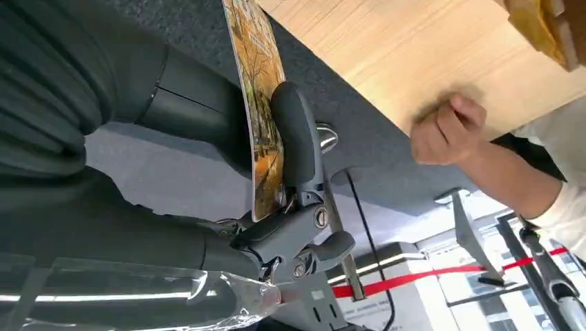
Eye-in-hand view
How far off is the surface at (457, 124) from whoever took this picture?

Approx. 0.375 metres.

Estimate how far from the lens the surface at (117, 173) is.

Approx. 1.668 metres.

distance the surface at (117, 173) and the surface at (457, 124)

Approx. 1.764 metres.

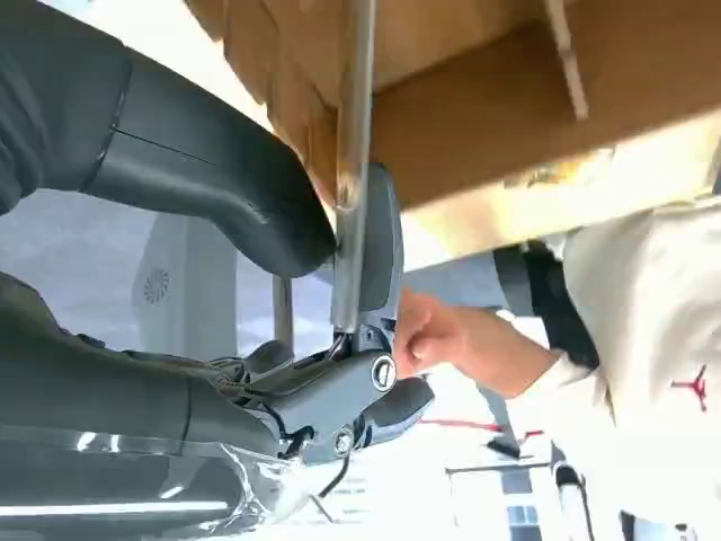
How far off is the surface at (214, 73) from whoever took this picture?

Approx. 0.301 metres.

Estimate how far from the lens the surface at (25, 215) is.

Approx. 1.831 metres.

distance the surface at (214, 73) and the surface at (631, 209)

Approx. 0.462 metres.

